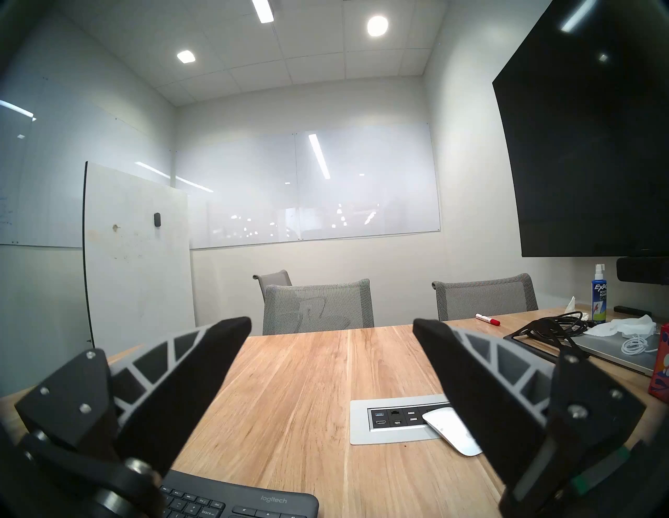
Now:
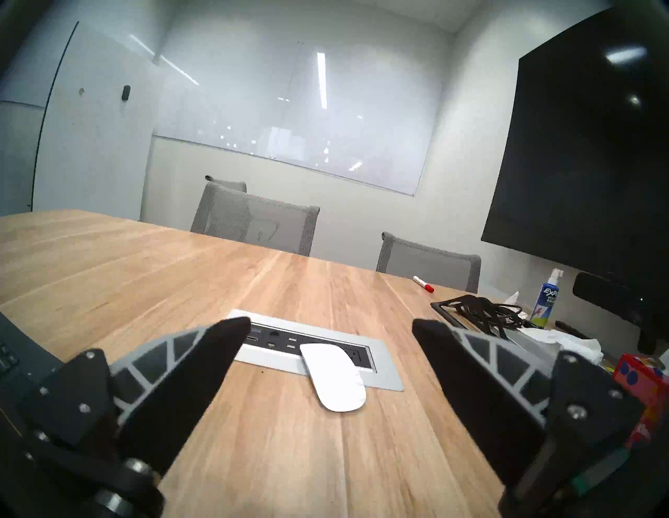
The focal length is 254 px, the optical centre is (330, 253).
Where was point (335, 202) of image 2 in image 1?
[367, 261]
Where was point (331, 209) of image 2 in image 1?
[366, 269]
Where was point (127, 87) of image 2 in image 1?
[156, 214]
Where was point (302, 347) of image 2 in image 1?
[424, 416]
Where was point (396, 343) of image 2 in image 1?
hidden
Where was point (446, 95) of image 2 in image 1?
[434, 132]
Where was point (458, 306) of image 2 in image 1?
[528, 332]
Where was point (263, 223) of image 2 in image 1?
[323, 307]
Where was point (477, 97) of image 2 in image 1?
[464, 125]
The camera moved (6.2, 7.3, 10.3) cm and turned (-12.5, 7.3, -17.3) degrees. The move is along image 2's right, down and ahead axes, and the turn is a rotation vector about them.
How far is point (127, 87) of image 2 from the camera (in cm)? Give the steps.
Match in image 1: (156, 214)
Lens distortion: too large to triangulate
Estimated depth ≈ 169.0 cm
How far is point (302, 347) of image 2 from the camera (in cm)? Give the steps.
Match in image 1: (424, 416)
Lens distortion: too large to triangulate
Estimated depth ≈ 31.4 cm
